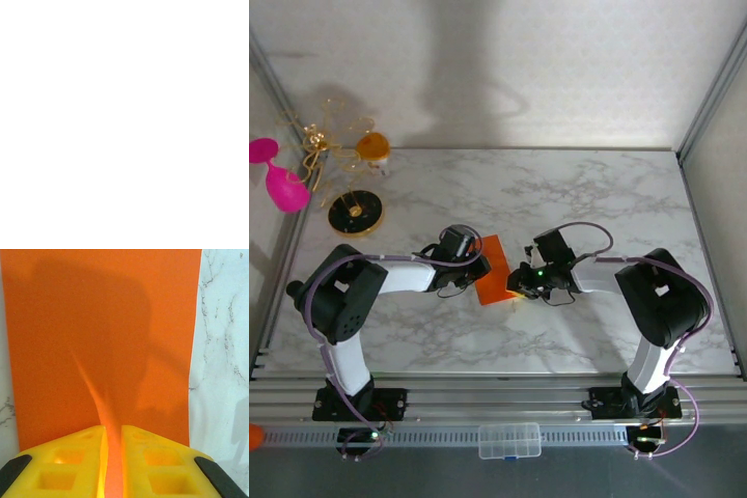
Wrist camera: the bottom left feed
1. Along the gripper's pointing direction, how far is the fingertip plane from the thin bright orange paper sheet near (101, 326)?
~10 mm
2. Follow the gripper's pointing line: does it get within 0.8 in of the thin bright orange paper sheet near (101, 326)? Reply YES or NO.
NO
